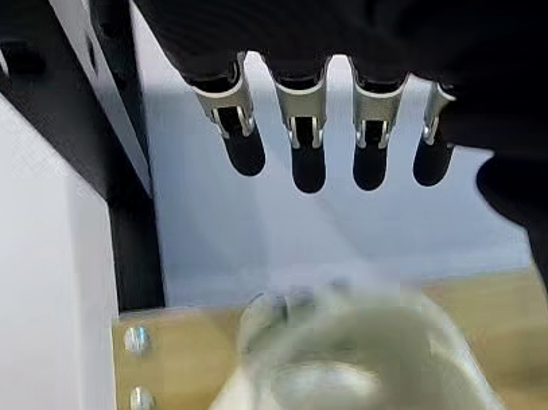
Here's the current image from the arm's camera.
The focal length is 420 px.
Input: What's the depth to the point at (72, 11)?
Output: 143mm
Input: What's the depth to the point at (508, 143)?
Output: 59mm
Input: What's the depth to the point at (47, 94)?
Output: 162mm
